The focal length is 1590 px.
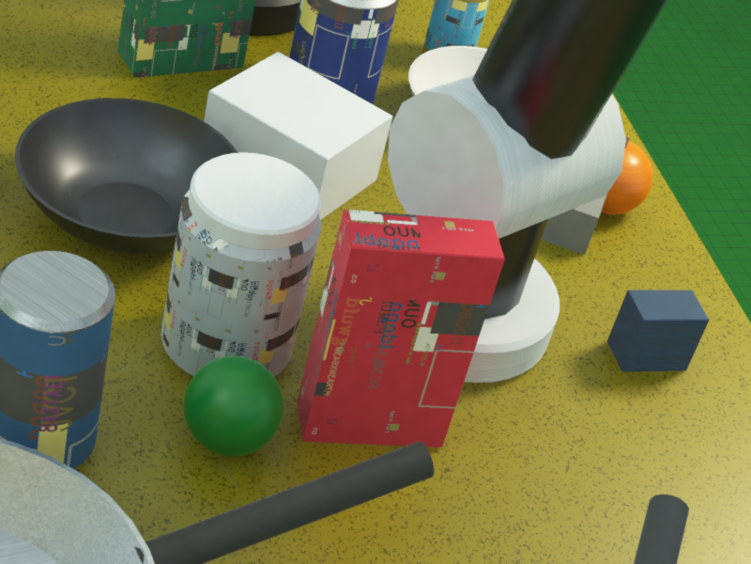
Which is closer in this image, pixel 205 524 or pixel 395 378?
pixel 205 524

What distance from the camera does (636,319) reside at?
1082 millimetres

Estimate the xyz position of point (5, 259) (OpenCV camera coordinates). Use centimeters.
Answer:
(-24.6, -1.5, 106.0)

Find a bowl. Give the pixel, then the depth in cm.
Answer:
(115, 169), 114.8 cm

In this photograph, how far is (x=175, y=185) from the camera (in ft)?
3.76

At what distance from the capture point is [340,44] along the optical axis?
3.994 feet

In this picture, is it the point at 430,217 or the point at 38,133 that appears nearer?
the point at 430,217

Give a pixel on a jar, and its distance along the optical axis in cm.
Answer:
(241, 262), 94.0 cm

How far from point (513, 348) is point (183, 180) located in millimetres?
276

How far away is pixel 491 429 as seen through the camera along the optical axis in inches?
40.65

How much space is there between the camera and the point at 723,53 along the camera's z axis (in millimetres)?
3284

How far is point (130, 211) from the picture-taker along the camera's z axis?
3.673 ft

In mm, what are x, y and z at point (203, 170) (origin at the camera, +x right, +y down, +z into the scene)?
(-104, -67, 964)

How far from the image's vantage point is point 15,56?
1.24 metres

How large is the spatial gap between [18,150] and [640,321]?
0.44m

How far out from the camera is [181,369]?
1.01 meters

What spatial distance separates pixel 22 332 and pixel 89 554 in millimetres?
126

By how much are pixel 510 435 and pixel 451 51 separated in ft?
1.34

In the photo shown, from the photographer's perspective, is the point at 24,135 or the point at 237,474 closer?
the point at 237,474
